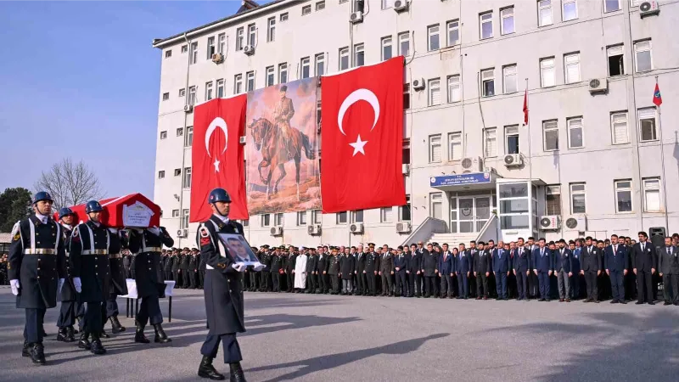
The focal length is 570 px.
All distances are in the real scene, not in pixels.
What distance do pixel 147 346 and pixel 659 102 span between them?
22187 mm

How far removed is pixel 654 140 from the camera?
24.0 m

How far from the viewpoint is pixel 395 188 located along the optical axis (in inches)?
1141

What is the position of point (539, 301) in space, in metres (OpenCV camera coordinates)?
(5.99, 3.32, 17.03)

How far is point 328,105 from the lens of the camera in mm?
32062

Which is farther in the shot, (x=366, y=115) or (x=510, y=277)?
(x=366, y=115)

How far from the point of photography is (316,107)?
32969 millimetres

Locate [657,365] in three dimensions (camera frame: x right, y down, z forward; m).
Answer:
(3.71, 2.04, 6.64)

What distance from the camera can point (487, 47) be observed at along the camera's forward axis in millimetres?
28422

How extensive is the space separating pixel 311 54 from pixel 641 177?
64.4 ft

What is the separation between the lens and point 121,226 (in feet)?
35.7

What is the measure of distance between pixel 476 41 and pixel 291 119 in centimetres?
1148

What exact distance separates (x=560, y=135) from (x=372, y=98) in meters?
9.83

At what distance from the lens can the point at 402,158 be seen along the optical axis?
30562mm

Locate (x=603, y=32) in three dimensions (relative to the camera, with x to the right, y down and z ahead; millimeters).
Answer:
(11772, -7071, 25406)

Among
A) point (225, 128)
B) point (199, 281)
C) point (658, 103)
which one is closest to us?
point (658, 103)

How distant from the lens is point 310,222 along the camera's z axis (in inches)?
1323

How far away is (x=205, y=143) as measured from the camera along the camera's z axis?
125 feet

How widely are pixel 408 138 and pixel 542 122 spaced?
22.7ft

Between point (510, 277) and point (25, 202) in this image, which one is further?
point (25, 202)

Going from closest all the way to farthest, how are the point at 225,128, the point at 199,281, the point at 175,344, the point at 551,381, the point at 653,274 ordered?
the point at 551,381 → the point at 175,344 → the point at 653,274 → the point at 199,281 → the point at 225,128

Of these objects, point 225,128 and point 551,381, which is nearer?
point 551,381

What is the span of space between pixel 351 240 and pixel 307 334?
72.7ft
